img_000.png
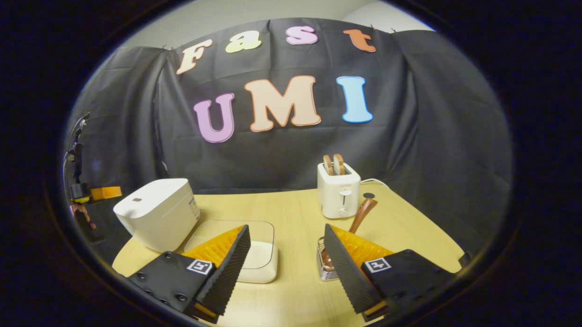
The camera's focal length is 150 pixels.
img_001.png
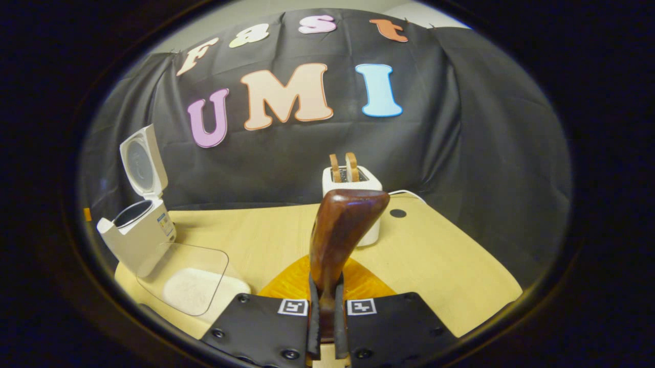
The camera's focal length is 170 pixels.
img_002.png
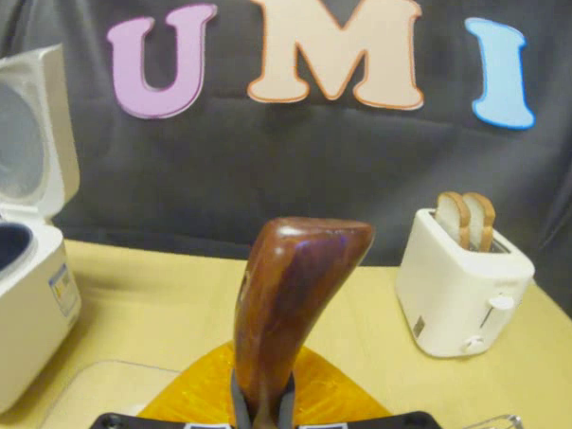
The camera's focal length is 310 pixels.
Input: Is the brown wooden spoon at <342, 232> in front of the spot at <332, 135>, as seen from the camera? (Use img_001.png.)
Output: Yes.
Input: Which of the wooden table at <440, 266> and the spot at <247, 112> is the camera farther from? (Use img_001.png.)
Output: spot at <247, 112>
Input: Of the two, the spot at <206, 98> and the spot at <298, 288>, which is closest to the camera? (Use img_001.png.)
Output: spot at <298, 288>
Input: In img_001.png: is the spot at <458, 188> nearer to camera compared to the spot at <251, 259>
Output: No.
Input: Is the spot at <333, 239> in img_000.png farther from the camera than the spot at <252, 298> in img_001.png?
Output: Yes.
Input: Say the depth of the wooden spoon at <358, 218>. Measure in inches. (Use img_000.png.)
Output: 10.4
